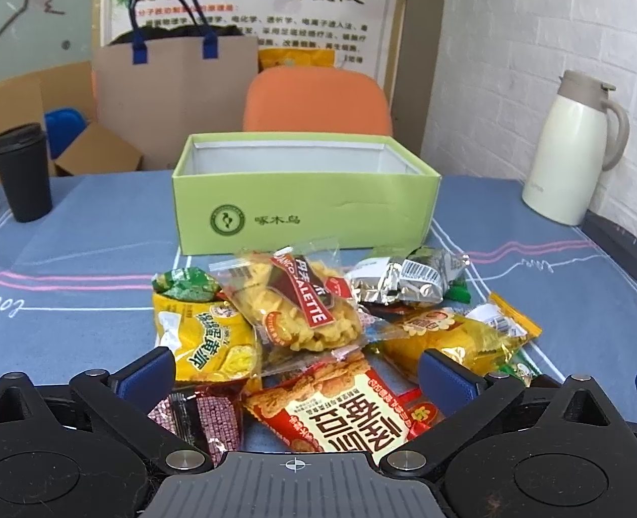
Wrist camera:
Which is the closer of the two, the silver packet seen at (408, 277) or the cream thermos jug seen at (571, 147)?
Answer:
Going with the silver packet.
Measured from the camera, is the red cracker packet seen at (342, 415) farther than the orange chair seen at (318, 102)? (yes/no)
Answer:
no
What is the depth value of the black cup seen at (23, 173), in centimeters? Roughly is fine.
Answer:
The camera is 37cm from the black cup seen at (23, 173).
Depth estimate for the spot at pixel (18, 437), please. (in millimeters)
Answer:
Roughly 52mm.
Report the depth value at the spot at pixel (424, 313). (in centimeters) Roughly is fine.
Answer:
Around 27cm.
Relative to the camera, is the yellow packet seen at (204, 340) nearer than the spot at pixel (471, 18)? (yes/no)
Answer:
yes
